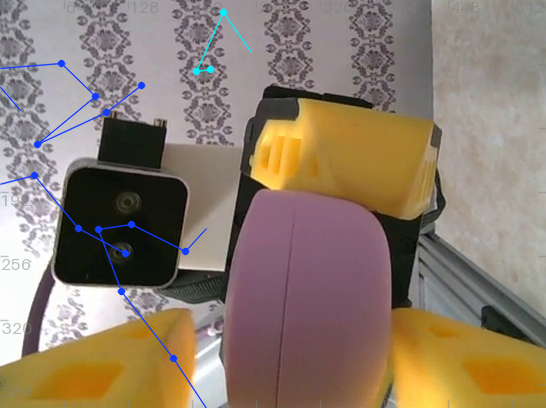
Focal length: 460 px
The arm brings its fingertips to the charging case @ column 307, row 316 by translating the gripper 0.1 inches to the right, 0.6 inches up and 0.4 inches back.
